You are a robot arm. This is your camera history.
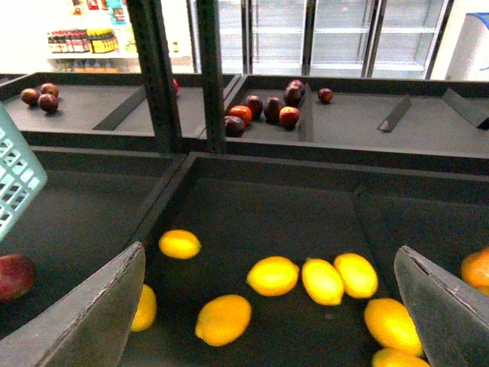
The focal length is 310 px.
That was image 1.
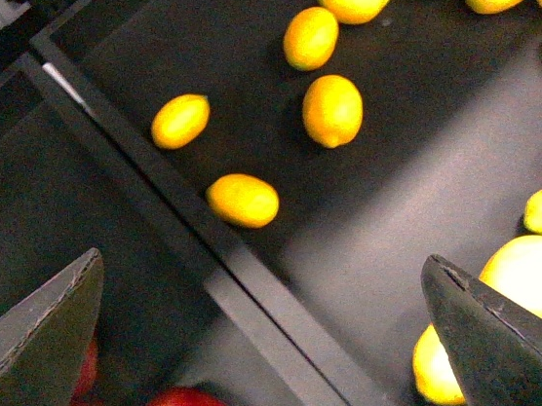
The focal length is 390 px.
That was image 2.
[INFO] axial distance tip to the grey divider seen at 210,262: 21 cm
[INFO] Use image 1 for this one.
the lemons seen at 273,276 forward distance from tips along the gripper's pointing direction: 29 cm
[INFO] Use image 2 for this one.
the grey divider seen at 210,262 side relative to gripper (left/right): left
